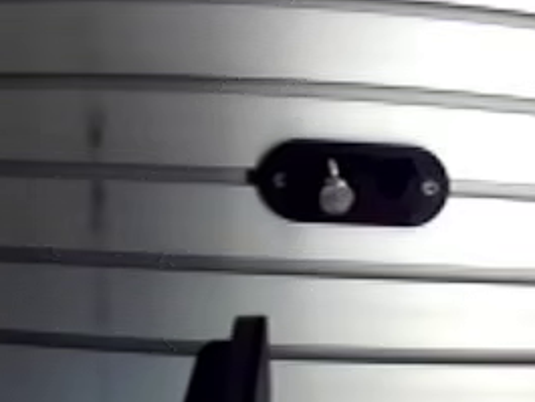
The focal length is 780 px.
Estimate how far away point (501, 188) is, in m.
0.44
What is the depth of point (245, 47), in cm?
41.4
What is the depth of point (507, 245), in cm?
44.3
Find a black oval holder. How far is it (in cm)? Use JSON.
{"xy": [354, 182], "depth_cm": 42.0}
